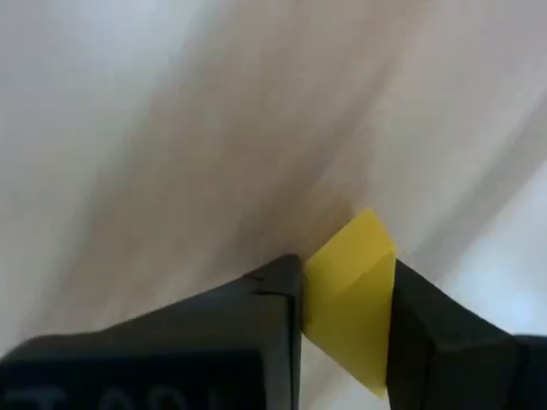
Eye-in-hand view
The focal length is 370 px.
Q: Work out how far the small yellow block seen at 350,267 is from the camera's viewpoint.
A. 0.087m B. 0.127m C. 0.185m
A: A
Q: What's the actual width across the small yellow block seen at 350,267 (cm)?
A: 1.7cm.
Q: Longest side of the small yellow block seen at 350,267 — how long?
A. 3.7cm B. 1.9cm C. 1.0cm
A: A
